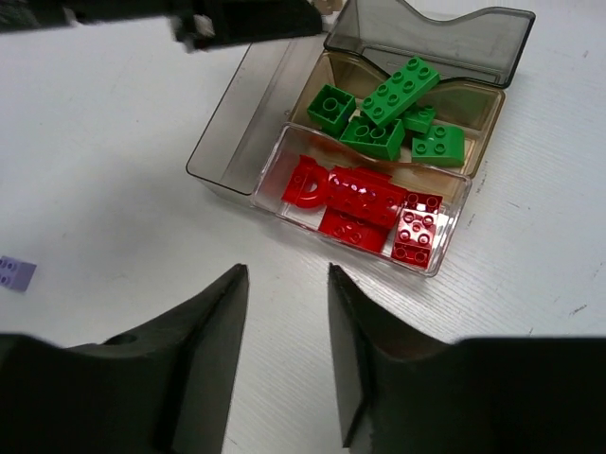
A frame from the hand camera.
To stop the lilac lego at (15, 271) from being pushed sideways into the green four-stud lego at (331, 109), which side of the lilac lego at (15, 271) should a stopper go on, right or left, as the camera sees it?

right

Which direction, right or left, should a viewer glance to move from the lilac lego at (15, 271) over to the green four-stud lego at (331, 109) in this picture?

right

